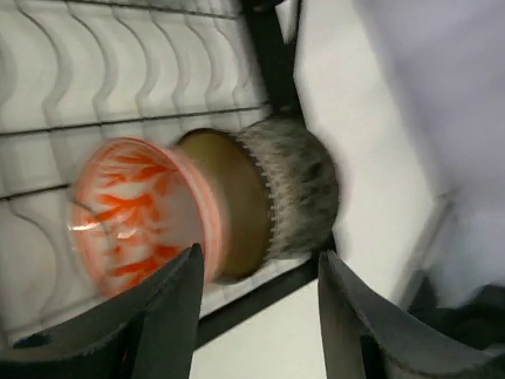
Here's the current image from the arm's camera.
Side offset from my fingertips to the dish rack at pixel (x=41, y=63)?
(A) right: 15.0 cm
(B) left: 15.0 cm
B
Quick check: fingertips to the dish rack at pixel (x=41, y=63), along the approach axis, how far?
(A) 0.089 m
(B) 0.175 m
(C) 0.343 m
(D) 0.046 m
B
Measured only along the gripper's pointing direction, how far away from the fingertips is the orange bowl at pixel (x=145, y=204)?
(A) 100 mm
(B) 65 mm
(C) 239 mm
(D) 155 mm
A
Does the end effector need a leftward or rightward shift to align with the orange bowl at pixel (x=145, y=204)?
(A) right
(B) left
B
